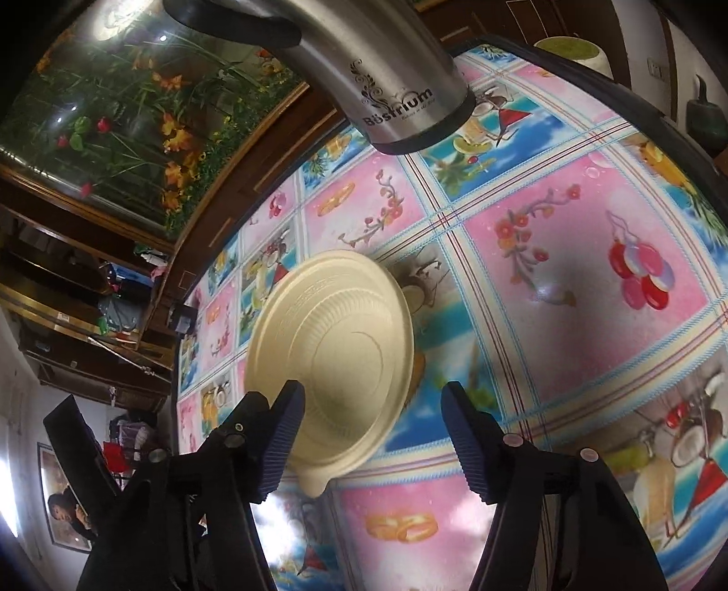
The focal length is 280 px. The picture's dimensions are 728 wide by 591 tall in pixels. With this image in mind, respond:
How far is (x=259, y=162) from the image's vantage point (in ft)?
3.07

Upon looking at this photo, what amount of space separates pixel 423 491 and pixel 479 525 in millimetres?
41

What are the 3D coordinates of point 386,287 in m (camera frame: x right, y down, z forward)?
(0.008, -0.014, 0.148)

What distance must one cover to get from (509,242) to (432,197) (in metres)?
0.08

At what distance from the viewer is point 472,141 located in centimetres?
19.4

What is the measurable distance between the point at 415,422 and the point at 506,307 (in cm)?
8.8

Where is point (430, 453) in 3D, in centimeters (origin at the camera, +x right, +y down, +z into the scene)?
(3.5, 8.3, 14.9)

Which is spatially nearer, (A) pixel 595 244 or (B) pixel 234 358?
(A) pixel 595 244

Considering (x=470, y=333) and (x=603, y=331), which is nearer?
(x=603, y=331)

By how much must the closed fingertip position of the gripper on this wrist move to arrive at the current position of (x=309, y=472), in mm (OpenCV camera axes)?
(-37, 54, 9)

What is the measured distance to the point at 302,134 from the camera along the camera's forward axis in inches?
34.78

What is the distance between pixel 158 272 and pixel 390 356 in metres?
1.59

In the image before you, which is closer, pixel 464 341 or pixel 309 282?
pixel 464 341

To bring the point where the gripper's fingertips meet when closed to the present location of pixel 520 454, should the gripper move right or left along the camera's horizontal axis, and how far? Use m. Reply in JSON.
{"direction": "right", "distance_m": 0.043}

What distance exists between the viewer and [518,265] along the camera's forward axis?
149mm

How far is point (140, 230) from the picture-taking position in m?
1.01

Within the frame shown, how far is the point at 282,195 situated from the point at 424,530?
0.42 m

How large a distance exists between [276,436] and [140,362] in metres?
2.49

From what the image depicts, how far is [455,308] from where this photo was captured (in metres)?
0.17

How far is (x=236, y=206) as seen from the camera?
108.2cm

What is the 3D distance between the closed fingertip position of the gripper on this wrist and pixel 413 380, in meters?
0.05

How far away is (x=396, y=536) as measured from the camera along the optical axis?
0.14m

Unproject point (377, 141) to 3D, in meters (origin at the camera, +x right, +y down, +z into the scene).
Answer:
(0.006, -0.167, 0.236)

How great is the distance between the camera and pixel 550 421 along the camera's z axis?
0.11 m

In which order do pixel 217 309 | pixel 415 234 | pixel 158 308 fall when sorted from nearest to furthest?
1. pixel 415 234
2. pixel 217 309
3. pixel 158 308

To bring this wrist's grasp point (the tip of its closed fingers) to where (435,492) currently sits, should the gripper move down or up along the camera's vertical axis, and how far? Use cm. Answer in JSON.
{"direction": "down", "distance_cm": 6.9}

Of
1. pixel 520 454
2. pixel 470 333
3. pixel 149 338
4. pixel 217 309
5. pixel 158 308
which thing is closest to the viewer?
pixel 520 454
